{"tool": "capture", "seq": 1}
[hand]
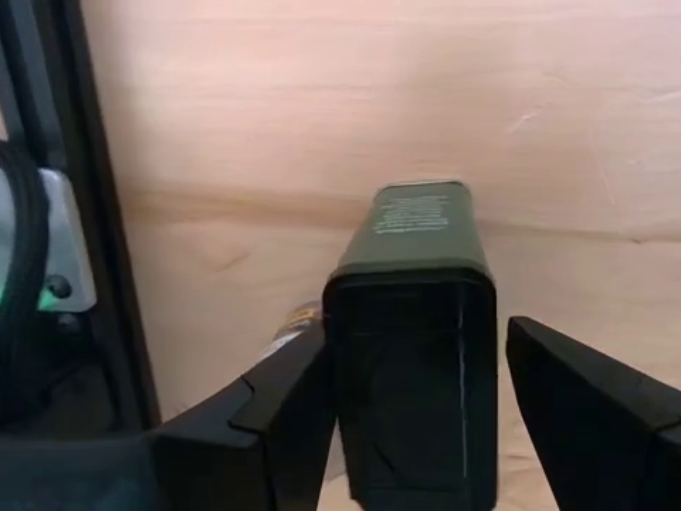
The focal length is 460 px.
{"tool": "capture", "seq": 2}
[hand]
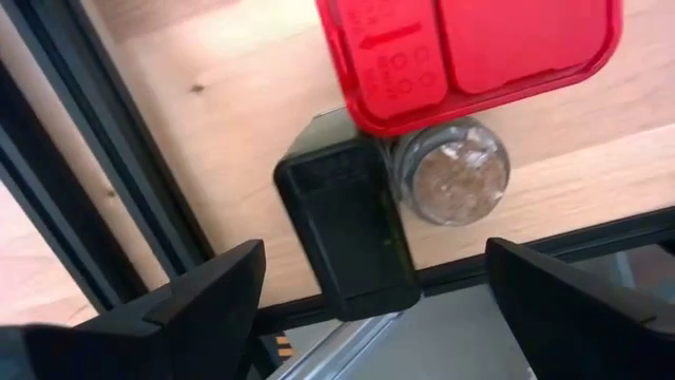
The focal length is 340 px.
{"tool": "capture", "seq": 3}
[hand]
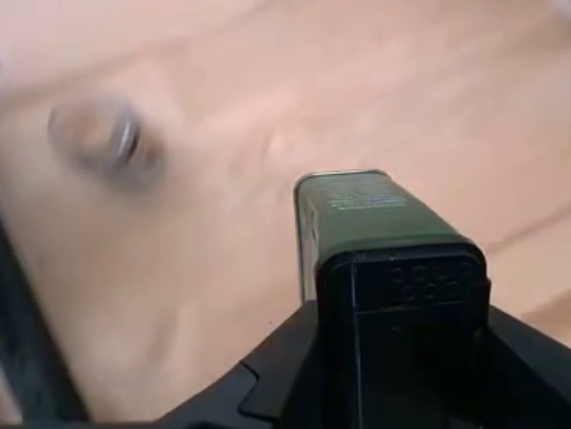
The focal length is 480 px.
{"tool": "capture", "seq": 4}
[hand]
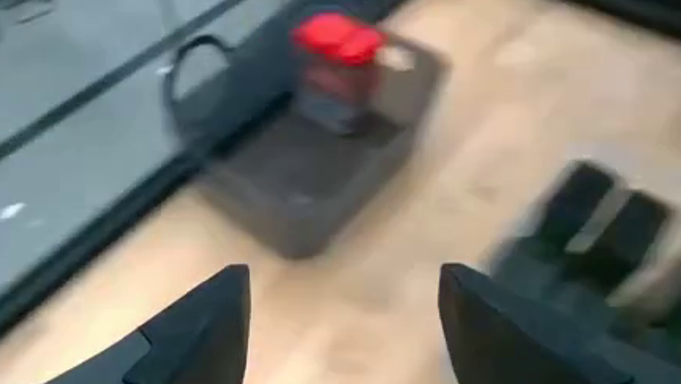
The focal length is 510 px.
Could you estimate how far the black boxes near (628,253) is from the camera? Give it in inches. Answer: 12.0
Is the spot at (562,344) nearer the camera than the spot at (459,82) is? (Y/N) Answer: Y
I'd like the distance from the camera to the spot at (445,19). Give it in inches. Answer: 23.4
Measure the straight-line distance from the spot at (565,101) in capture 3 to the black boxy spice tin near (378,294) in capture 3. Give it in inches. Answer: 10.8
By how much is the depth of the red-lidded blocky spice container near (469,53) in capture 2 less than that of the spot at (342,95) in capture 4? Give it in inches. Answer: 14.0
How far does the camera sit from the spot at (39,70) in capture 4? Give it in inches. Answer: 70.9
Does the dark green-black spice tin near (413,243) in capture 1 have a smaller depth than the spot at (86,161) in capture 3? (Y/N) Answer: Y
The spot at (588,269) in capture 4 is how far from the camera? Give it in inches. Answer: 12.6
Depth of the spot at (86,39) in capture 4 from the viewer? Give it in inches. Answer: 76.0
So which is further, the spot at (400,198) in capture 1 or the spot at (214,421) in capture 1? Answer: spot at (400,198) in capture 1
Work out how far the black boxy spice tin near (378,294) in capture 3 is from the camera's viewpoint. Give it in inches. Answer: 3.1
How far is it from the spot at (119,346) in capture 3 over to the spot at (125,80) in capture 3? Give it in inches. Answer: 6.2
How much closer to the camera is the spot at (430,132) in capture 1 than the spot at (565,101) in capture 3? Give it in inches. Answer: 5.5
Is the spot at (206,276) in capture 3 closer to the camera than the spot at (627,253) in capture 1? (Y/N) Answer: N
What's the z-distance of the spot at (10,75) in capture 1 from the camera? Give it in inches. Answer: 5.9
